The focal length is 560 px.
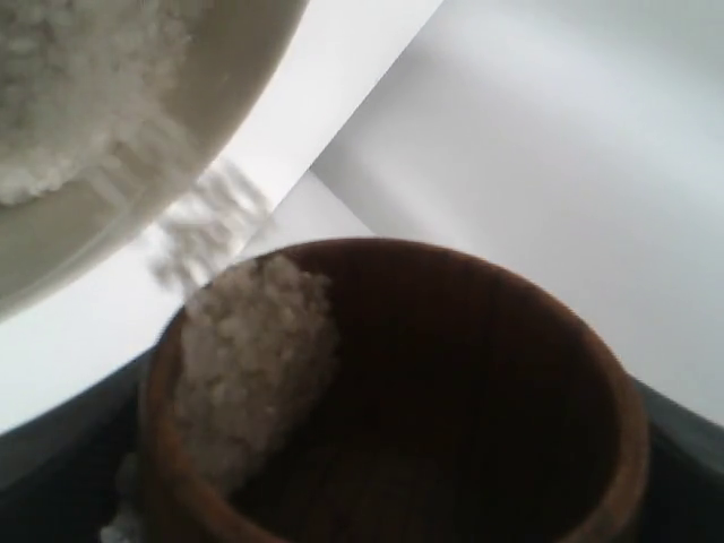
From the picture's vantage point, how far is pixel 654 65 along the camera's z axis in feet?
1.275

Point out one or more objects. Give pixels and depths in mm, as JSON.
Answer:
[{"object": "bowl", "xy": [170, 125], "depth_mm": 128}]

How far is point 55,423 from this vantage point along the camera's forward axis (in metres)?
0.077

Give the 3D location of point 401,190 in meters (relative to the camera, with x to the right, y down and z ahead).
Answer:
(0.029, -0.042, 0.398)

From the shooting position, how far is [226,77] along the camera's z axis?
12.8cm

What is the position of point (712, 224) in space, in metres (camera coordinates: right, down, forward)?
(0.234, -0.017, 0.375)

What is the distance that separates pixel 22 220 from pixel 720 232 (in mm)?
402

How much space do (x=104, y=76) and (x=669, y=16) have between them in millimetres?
408

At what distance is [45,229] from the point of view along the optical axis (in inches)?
4.51

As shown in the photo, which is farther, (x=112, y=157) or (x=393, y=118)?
(x=393, y=118)

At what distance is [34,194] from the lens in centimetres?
11.2

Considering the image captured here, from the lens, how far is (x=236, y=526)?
62 mm

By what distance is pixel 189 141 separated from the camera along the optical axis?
0.428ft

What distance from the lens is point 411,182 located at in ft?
1.308

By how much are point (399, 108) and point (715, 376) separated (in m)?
0.275

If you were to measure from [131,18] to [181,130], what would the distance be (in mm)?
30

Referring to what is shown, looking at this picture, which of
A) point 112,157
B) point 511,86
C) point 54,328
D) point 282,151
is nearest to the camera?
point 112,157

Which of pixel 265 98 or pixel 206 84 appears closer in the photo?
pixel 206 84
